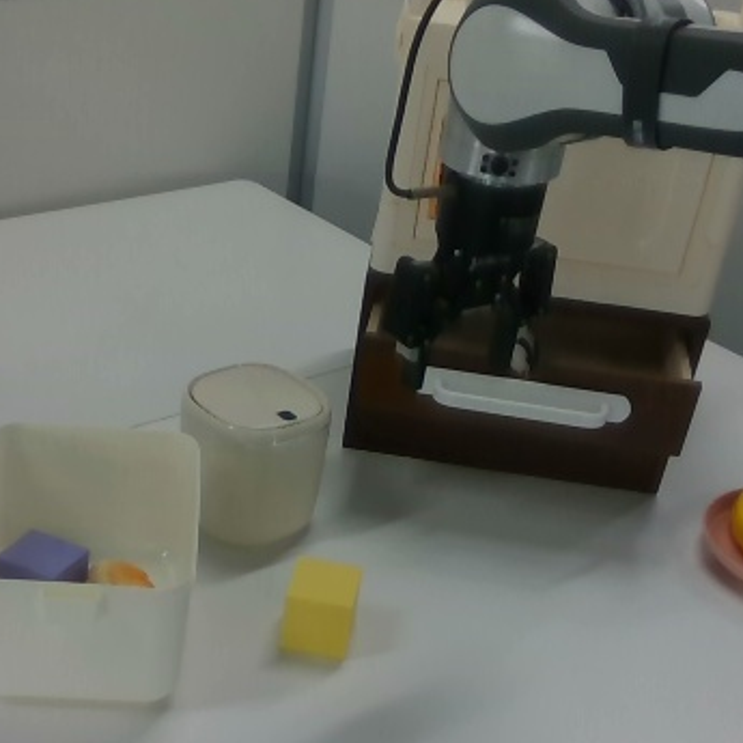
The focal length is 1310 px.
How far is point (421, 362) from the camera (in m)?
0.987
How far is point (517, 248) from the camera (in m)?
0.940
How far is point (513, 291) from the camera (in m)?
0.992
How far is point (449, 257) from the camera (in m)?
0.951
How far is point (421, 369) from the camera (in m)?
0.988
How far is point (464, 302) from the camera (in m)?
0.967
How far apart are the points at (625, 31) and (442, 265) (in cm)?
27.4
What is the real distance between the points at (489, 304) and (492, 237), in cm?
7.4
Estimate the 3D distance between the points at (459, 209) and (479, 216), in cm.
1.6
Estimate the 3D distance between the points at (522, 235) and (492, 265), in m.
0.043
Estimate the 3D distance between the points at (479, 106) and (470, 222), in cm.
16.5
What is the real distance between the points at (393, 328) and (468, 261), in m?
0.072
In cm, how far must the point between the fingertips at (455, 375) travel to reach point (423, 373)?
4.9
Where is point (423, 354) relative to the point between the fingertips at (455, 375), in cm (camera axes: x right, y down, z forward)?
-3.1, -1.1, -4.8
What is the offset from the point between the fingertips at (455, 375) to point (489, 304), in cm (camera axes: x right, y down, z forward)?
2.1, -5.0, -3.7
